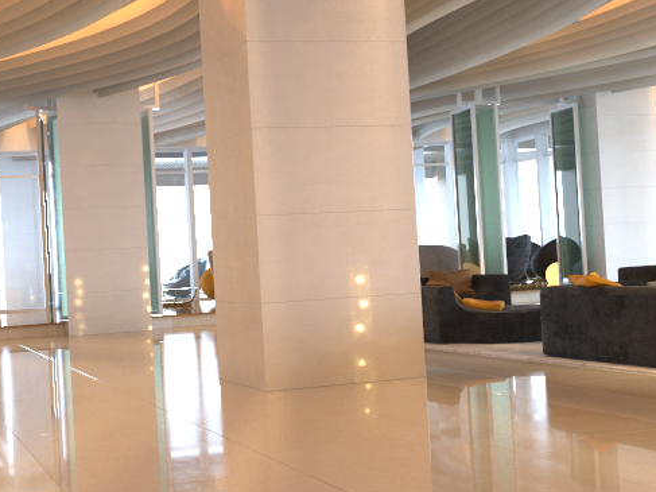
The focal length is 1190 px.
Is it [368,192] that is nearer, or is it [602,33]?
[368,192]

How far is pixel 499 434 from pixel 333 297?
2.90m

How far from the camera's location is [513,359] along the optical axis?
9.99 metres

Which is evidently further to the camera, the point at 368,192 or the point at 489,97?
the point at 489,97

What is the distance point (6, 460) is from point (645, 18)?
471 inches

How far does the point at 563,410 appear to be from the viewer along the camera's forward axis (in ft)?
22.0

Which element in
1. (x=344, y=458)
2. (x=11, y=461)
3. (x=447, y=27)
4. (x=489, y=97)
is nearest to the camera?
(x=344, y=458)

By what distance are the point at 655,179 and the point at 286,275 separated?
13979 millimetres

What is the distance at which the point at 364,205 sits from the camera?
878 centimetres

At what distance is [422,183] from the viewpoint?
28.0 m

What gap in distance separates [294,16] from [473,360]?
3.31 metres

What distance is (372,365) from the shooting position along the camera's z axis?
8762 millimetres

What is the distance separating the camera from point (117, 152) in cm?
1778

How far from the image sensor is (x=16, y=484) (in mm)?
5199

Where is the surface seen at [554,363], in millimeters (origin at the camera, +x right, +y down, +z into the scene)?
(1771, 919, 9456)

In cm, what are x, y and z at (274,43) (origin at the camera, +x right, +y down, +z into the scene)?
(-39, -145, 857)

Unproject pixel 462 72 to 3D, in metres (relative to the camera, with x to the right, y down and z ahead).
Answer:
(2.10, -2.72, 18.77)

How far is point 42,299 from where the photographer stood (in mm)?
24840

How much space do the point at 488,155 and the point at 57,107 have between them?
7471mm

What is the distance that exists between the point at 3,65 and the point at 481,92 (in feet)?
26.7

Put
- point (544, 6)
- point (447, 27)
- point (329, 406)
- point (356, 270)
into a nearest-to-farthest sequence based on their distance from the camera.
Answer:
point (329, 406) < point (356, 270) < point (544, 6) < point (447, 27)

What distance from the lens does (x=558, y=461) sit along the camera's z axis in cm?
511
